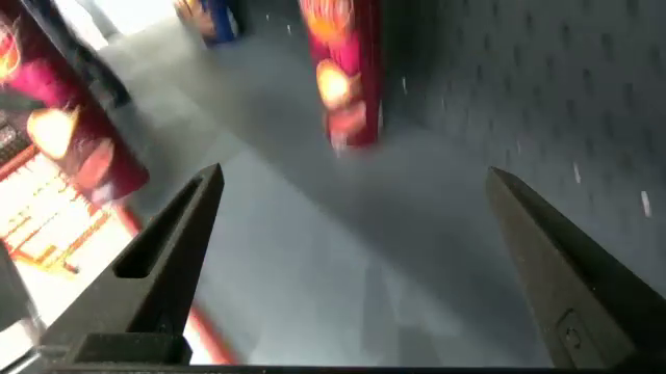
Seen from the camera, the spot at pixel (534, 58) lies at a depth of 10.7 inches.
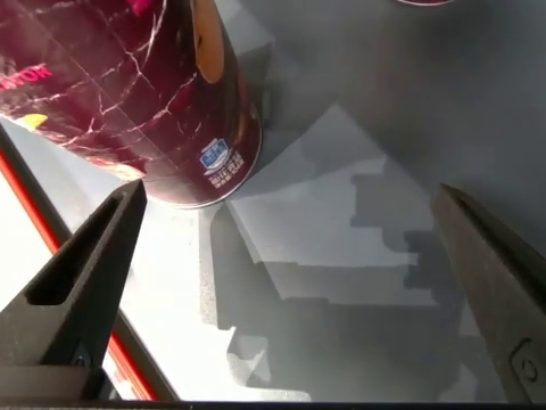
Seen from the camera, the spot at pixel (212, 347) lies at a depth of 6.6 inches.
